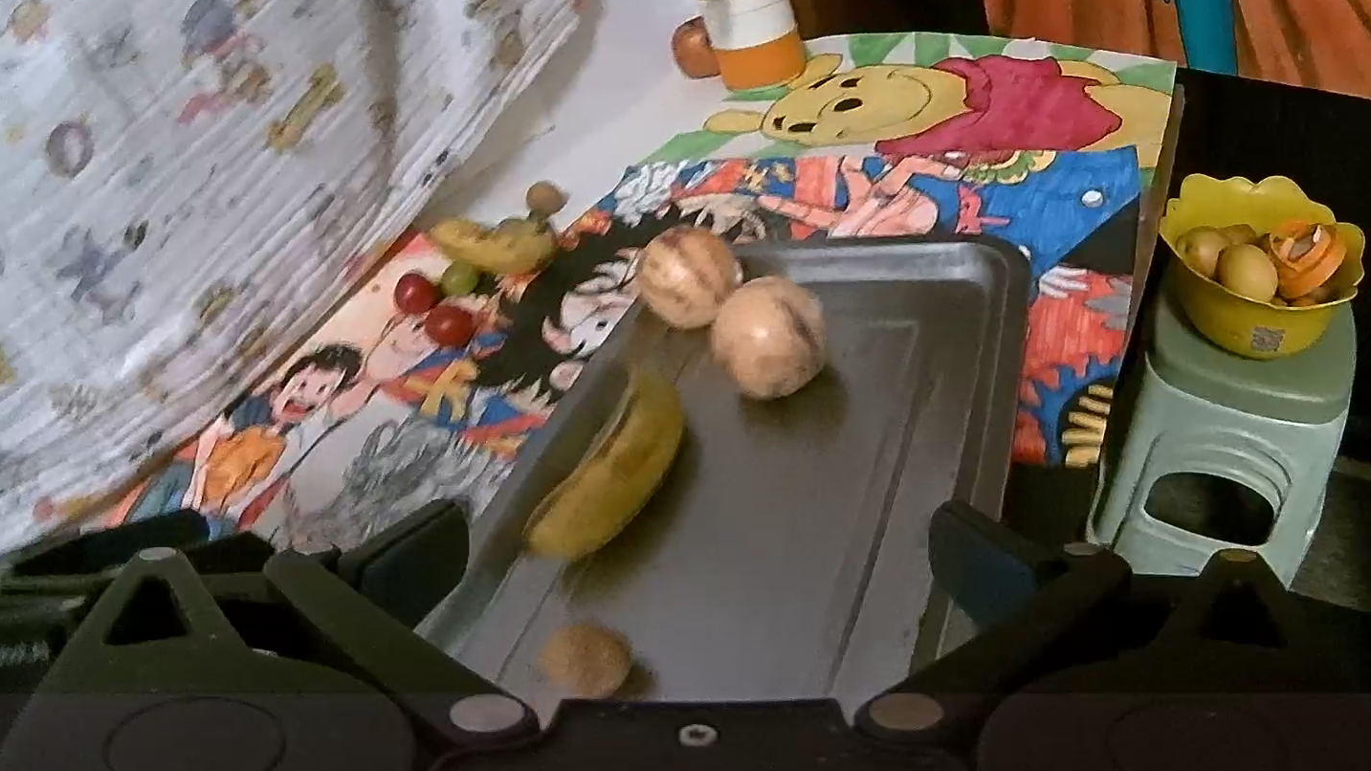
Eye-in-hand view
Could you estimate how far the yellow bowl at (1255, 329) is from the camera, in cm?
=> About 47.3 cm from the camera.
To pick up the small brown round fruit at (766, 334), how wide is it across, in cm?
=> I'd put it at 4.8 cm.
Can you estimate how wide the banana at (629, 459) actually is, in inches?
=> It's about 1.2 in across.
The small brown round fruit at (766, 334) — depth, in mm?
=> It's 289 mm away.
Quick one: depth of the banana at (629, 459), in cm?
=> Roughly 27.6 cm.
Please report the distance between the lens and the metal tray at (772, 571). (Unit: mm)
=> 245 mm, roughly.
